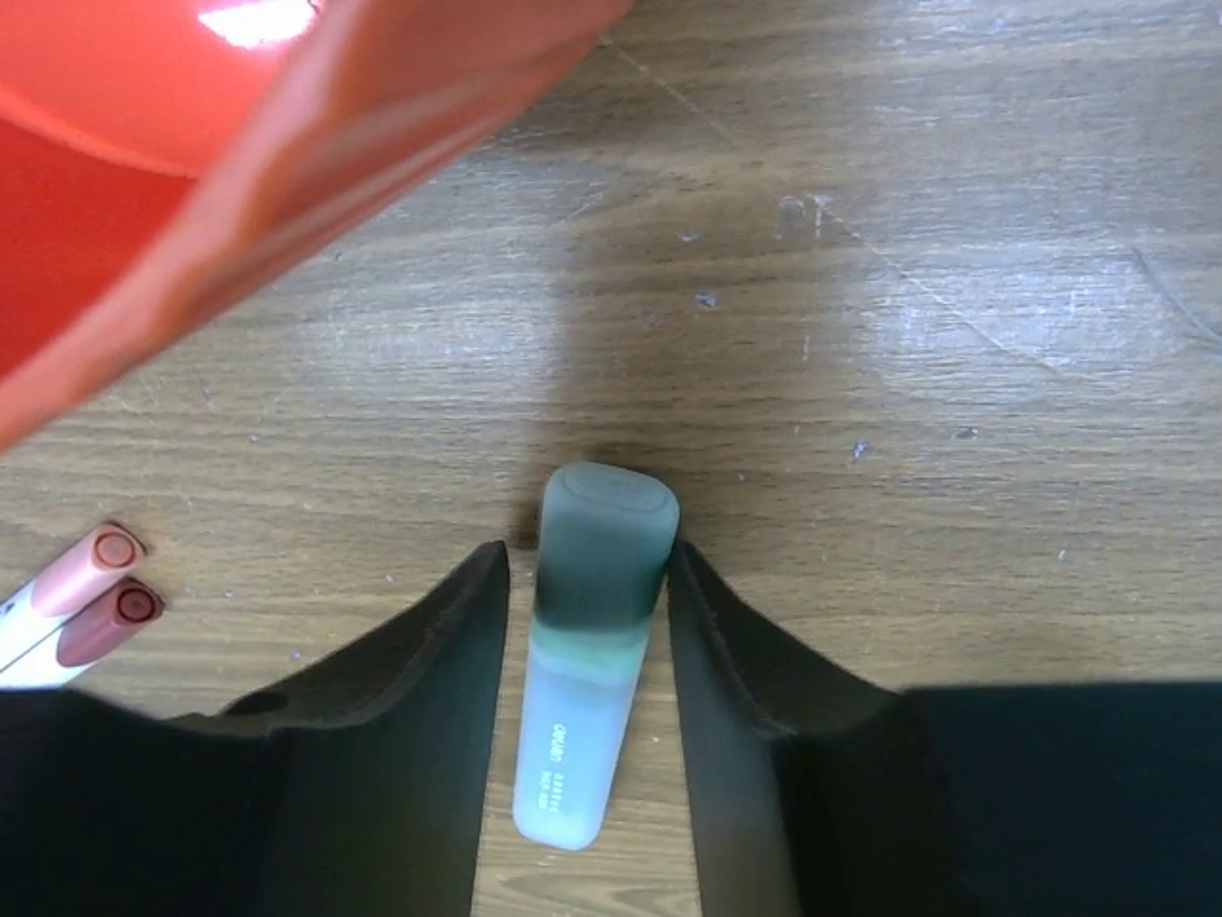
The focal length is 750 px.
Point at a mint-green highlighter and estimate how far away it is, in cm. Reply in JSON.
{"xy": [608, 524], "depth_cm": 13.3}
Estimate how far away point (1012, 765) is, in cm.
3.2
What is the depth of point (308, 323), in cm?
13.7
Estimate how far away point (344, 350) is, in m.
0.139
